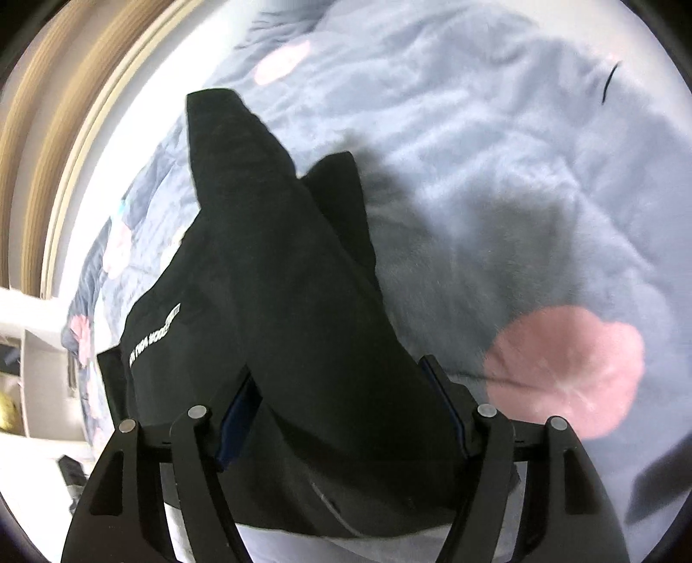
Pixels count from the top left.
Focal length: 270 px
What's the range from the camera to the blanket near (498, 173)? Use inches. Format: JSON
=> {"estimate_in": 7.6}
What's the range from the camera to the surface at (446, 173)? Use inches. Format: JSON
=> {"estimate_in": 8.6}
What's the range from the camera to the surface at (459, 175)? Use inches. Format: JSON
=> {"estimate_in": 8.3}
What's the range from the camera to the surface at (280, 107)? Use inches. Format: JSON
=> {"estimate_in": 14.1}
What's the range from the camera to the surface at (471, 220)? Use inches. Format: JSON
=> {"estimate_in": 7.9}
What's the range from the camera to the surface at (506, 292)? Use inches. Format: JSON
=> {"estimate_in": 7.1}
